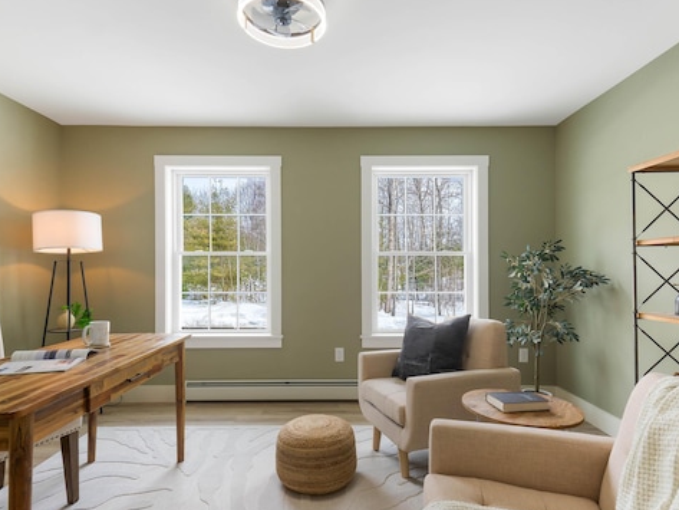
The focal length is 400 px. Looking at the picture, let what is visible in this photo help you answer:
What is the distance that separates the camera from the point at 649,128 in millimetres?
2665

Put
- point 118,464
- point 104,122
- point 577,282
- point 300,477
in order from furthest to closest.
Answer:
point 104,122 → point 577,282 → point 118,464 → point 300,477

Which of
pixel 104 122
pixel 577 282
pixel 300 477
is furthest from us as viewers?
pixel 104 122

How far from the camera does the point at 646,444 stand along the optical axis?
1.06 meters

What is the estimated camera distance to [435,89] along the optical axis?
298 cm

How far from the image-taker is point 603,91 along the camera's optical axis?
3.07m

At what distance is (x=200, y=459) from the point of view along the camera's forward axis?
2480 millimetres

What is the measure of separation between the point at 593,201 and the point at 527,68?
1239 millimetres

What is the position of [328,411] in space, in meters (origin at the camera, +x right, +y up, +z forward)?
(-0.10, -1.35, 3.35)

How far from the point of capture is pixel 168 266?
373 cm

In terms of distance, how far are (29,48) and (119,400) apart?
9.25 ft

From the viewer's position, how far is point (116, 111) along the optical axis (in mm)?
3363

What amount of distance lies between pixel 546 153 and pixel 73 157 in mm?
4340

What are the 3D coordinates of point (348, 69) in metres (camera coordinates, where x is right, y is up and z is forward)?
(0.06, 1.21, 2.68)

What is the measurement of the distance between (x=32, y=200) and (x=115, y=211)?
0.61m

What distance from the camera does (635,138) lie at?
2.79 m

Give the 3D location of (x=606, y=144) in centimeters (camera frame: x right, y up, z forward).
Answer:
(202, 83, 307)

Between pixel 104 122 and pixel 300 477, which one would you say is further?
pixel 104 122

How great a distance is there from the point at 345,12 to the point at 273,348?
2695 millimetres

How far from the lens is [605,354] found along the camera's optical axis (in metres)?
3.02

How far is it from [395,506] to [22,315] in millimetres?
3244

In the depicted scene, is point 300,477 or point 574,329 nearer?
point 300,477

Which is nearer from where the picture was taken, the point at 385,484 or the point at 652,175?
the point at 385,484
